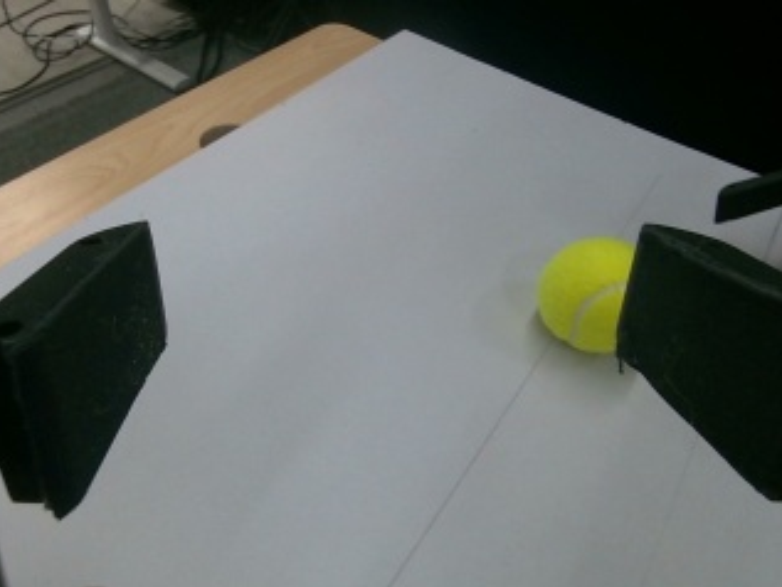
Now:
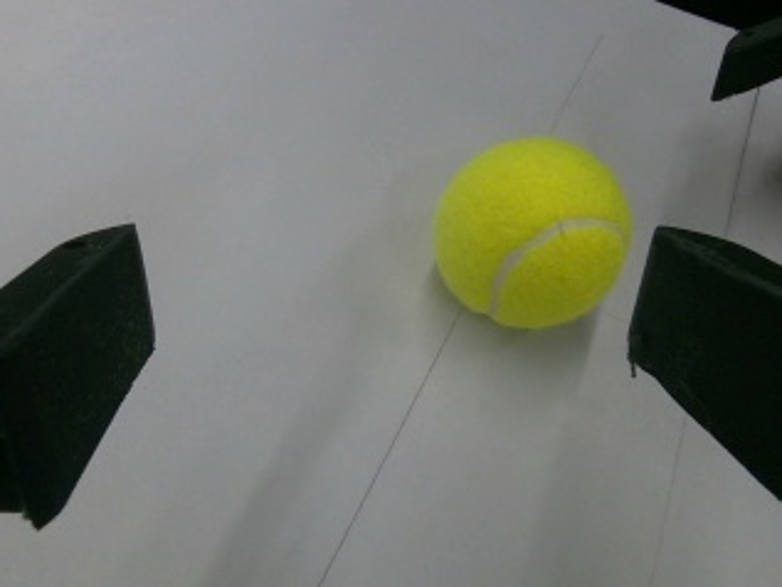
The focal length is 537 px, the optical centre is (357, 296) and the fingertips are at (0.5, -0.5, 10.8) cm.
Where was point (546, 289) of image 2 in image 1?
[607, 322]
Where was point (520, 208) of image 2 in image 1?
[594, 274]
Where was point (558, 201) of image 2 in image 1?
[616, 271]
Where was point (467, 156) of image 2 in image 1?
[558, 249]
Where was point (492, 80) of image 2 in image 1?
[577, 200]
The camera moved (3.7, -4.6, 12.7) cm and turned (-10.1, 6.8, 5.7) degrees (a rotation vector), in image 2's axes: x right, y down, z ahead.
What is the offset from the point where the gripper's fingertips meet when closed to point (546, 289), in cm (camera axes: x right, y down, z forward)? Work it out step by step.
Match in image 1: (607, 322)
Lens distortion: small
Corrected for the turn = (607, 322) rotated by (10.1, -6.8, -5.7) degrees = (532, 207)
Shift in y = 207 - 289 = -82 px
Pixels from centre = 207 - 296 = -89 px
Depth = (focal length * move down - pixels from centre * move ahead) / shift = (537 * (-4.6) - (-89) * 12.7) / (-82) = (-2470.2 - (-1130.3)) / (-82) = -1339.9 / (-82) = 16.3 cm
Right of the camera = (x - centre x) * depth / focal length = (546 - 357) * 16.3 / 537 = 5.7 cm
Down from the camera = (y - centre y) * depth / focal length = (289 - 296) * 16.3 / 537 = -0.2 cm
Offset = (right, down, depth) - fingertips = (5.7, -0.2, 16.3) - (0.5, -0.5, 10.8) = (5.2, 0.3, 5.5) cm
Between the fingers? no
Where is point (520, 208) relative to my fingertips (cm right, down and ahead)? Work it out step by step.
Match in image 1: (594, 274)
Lens distortion: small
Corrected for the turn = (594, 274) rotated by (10.1, -6.8, -5.7) degrees = (518, 160)
Shift in y = 160 - 208 = -48 px
Pixels from centre = 160 - 296 = -136 px
Depth = (focal length * move down - pixels from centre * move ahead) / shift = (537 * (-4.6) - (-136) * 12.7) / (-48) = (-2470.2 - (-1727.2)) / (-48) = -743 / (-48) = 15.5 cm
Right of the camera = (x - centre x) * depth / focal length = (520 - 357) * 15.5 / 537 = 4.7 cm
Down from the camera = (y - centre y) * depth / focal length = (208 - 296) * 15.5 / 537 = -2.5 cm
Offset = (right, down, depth) - fingertips = (4.7, -2.5, 15.5) - (0.5, -0.5, 10.8) = (4.2, -2.0, 4.7) cm
Between the fingers? no
